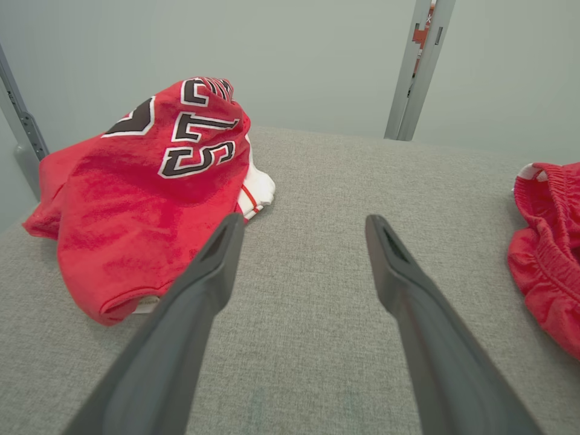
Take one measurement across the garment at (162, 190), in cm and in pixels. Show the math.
Real size ≈ 17.0 cm
Opposite edges: (57, 254), (248, 139)
Size in the image = sqrt((248 - 57)^2 + (254 - 139)^2) = 223 px
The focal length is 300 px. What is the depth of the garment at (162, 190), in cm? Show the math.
Depth = focal length * real size / size in the image = 300 * 17.0 / 223 = 22.9 cm
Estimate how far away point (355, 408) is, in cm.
15.4
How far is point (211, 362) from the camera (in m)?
0.169
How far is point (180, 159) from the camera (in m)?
0.217
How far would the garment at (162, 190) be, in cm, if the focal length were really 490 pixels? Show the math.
Depth = focal length * real size / size in the image = 490 * 17.0 / 223 = 37.4 cm
